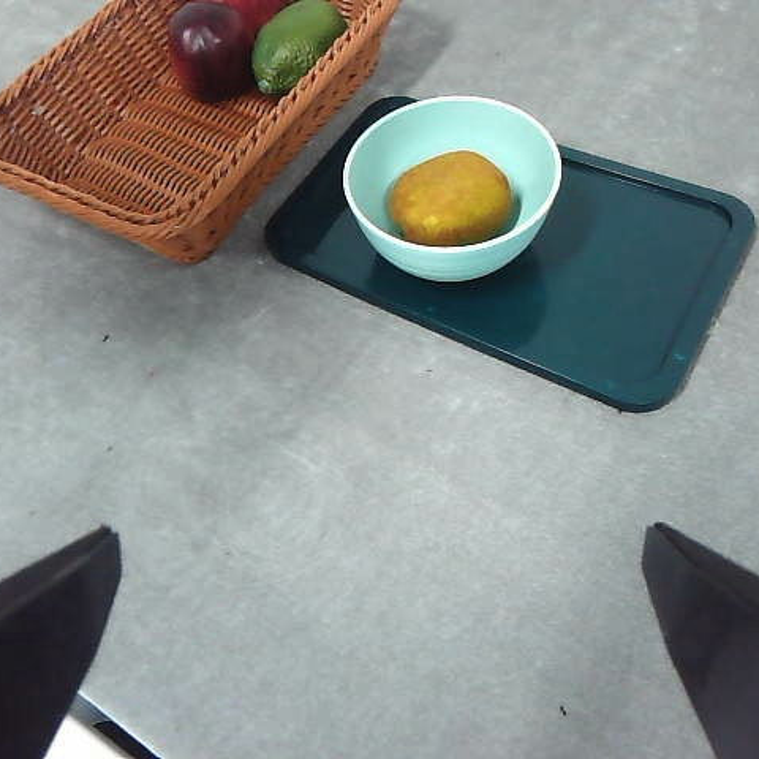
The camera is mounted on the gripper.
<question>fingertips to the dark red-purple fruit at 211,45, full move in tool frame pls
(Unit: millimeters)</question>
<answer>Go 113 mm to the left, 106 mm up and 420 mm forward.</answer>
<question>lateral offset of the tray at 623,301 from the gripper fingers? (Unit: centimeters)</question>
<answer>13.6 cm to the right.</answer>
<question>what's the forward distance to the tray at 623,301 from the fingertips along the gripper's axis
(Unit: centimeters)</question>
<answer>28.7 cm from the fingertips.</answer>
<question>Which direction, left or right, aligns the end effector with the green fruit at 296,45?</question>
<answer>I'd say left.</answer>
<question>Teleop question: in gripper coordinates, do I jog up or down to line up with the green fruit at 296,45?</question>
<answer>In the gripper's frame, the vertical direction toward the green fruit at 296,45 is up.</answer>
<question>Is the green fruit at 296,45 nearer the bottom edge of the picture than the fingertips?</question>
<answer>No.</answer>
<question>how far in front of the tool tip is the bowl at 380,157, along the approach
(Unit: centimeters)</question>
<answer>It's 34.5 cm.</answer>
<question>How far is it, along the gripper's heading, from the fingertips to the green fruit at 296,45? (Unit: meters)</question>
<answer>0.416 m in the pointing direction.</answer>
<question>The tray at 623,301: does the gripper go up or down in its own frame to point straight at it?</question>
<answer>In gripper coordinates, pointing straight at the tray at 623,301 requires the gripper to move down.</answer>
